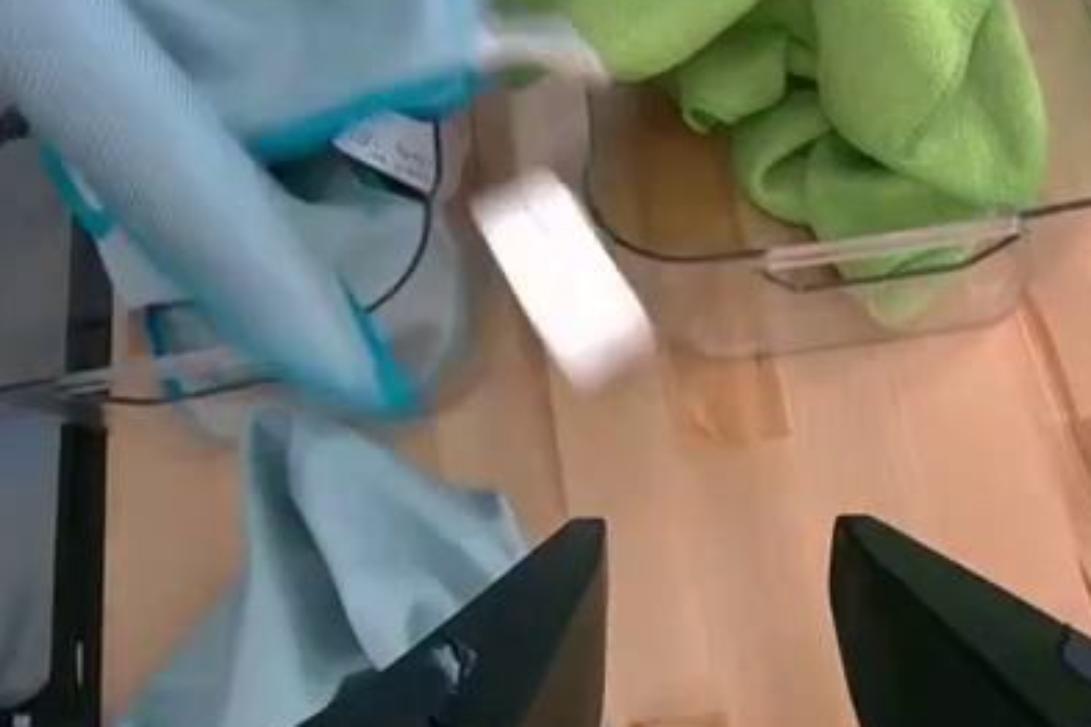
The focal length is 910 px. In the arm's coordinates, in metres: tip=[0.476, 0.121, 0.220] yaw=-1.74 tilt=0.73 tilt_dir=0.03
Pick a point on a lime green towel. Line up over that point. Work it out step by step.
Lime green towel: pixel (817, 26)
Spot straight below the gripper: (798, 688)
Error right in the image: about 0.020 m
Error up in the image: about 0.208 m
Image right, in the arm's axes = (cos(yaw), sin(yaw)) = (cos(-1.74), sin(-1.74)) = (-0.168, -0.986)
Image up, in the arm's axes = (-sin(yaw), cos(yaw)) = (0.986, -0.168)
Move = error right * image right + error up * image up = 0.020 * (-0.168, -0.986) + 0.208 * (0.986, -0.168) = (0.202, -0.055) m
Goal = tip + move = (0.476, 0.121) + (0.202, -0.055) = (0.678, 0.066) m
Distance to move = sqrt(0.202^2 + (-0.055)^2) = 0.209 m
Lined up before moving (within 0.02 m)? 0.209 >= 0.02, so no
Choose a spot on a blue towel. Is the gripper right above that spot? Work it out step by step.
Blue towel: pixel (378, 545)
Spot straight below the gripper: (798, 688)
Error right in the image: about -0.124 m
Error up in the image: about 0.039 m
Image right, in the arm's axes = (cos(yaw), sin(yaw)) = (cos(-1.74), sin(-1.74)) = (-0.168, -0.986)
Image up, in the arm's axes = (-sin(yaw), cos(yaw)) = (0.986, -0.168)
Move = error right * image right + error up * image up = -0.124 * (-0.168, -0.986) + 0.039 * (0.986, -0.168) = (0.059, 0.116) m
Goal = tip + move = (0.476, 0.121) + (0.059, 0.116) = (0.535, 0.237) m
Distance to move = sqrt(0.059^2 + 0.116^2) = 0.130 m
Lined up (within 0.02 m)? 0.130 >= 0.02, so no
